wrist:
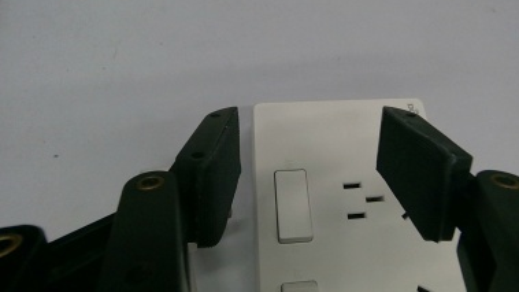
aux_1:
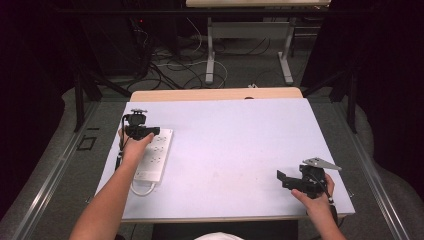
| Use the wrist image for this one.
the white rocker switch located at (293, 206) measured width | 1.3 cm |
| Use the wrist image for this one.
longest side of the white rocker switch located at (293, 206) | 2.9 cm |
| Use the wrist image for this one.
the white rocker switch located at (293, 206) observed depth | 12.4 cm |
